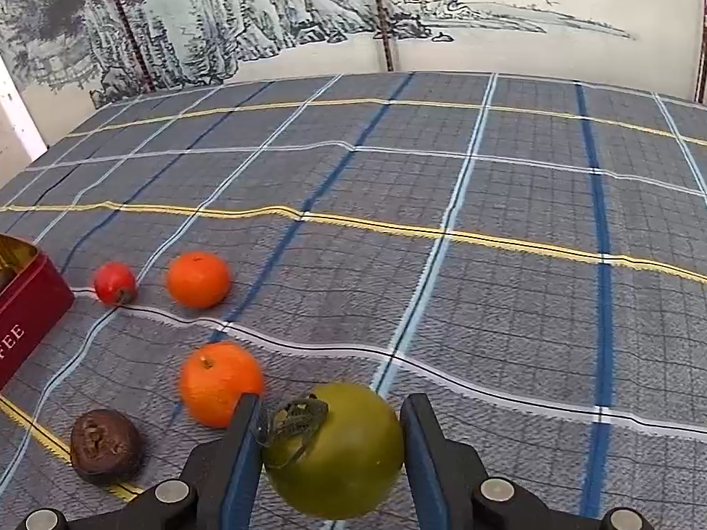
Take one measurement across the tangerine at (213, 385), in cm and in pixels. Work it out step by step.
Real span ≈ 4.1 cm
Endpoints: (185, 410), (251, 353)
Span in the image = √((251 − 185)² + (410 − 353)²) = 87 px
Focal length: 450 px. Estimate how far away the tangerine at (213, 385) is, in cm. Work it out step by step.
Distance from the camera = focal length × real span / span in the image = 450 × 4.1 / 87 = 21.2 cm
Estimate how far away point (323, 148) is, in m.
0.396
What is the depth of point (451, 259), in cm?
26.3
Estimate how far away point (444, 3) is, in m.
0.536
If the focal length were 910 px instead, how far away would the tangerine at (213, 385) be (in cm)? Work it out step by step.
Distance from the camera = focal length × real span / span in the image = 910 × 4.1 / 87 = 42.9 cm
